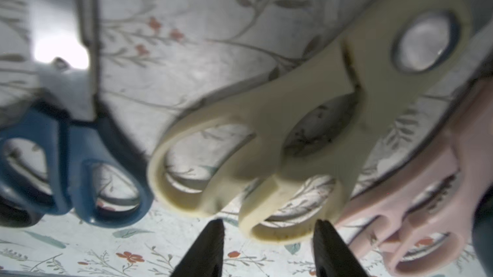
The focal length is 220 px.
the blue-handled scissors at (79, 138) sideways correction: left by 7.3 centimetres
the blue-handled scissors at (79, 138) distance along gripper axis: 0.6 centimetres
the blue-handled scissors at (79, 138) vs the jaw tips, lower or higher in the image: higher
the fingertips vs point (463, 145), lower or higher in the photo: lower
